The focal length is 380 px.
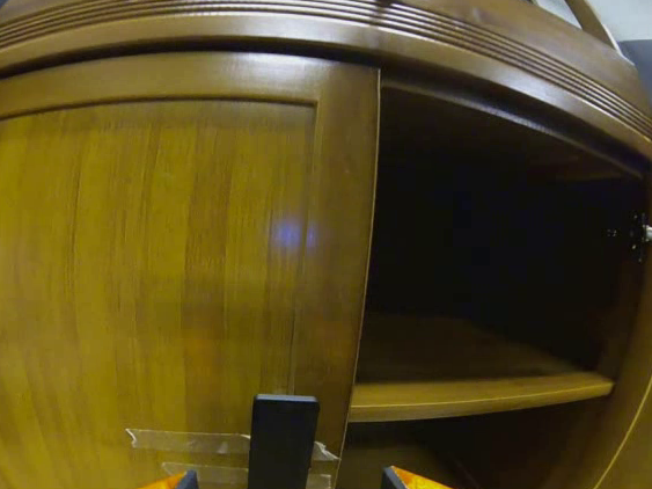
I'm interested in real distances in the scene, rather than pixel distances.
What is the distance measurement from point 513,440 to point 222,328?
1.291 feet

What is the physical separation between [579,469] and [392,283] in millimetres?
368

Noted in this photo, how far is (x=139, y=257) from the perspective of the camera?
15.9 centimetres

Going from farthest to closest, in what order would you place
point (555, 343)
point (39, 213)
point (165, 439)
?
point (555, 343)
point (165, 439)
point (39, 213)

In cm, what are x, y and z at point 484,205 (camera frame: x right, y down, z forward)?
(21.4, -6.7, 47.1)

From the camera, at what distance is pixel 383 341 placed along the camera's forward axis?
331 mm

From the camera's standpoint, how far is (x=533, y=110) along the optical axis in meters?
0.203

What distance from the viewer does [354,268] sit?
0.600 ft

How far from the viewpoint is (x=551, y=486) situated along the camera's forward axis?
0.251 metres

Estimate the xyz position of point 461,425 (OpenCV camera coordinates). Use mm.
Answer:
(216, 303, 476)

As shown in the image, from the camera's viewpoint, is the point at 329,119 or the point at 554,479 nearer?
the point at 329,119

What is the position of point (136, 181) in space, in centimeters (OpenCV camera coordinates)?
(-8.7, -3.7, 15.5)

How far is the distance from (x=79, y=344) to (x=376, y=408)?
16.8cm

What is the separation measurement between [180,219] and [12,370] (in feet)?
0.469

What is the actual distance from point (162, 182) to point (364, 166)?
96 millimetres

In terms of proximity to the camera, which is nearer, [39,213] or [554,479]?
[39,213]

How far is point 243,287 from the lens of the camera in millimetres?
172

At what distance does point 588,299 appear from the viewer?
284 millimetres

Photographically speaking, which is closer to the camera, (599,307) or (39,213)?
(39,213)

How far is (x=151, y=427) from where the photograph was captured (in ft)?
0.546

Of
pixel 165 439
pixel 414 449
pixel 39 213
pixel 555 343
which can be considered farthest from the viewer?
pixel 414 449

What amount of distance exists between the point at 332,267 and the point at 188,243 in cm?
7.1

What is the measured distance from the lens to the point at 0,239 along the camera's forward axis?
0.452 feet
